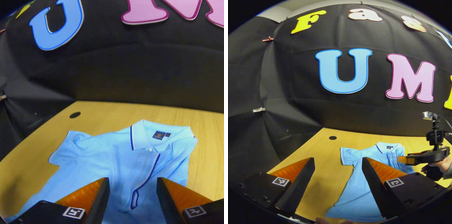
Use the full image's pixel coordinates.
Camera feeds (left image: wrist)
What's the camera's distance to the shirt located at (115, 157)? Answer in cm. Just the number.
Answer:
26.8
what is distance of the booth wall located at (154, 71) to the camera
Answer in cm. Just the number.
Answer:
33.4
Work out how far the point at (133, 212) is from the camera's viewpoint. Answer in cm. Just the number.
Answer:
13.9
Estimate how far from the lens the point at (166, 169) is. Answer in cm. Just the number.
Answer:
20.3
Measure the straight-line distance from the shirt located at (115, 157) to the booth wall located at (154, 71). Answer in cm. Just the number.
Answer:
28.6
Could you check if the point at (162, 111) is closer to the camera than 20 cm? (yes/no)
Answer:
No.
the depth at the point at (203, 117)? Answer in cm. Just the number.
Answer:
32.7
